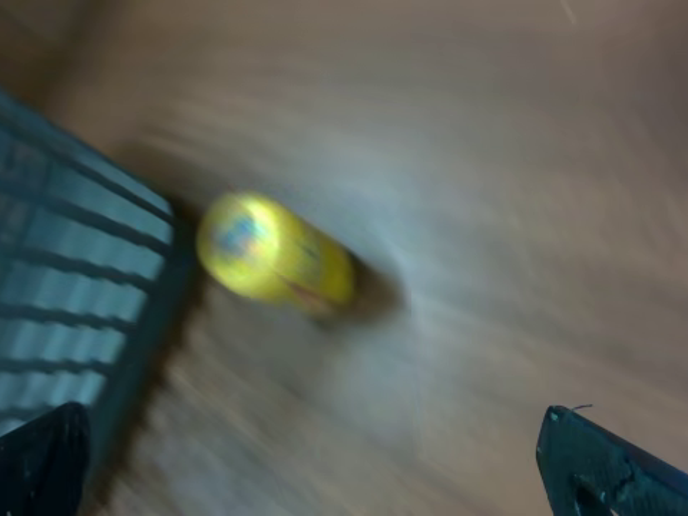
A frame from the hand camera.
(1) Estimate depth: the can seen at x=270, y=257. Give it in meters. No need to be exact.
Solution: about 0.25 m
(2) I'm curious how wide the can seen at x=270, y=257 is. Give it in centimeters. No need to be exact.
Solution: about 5 cm
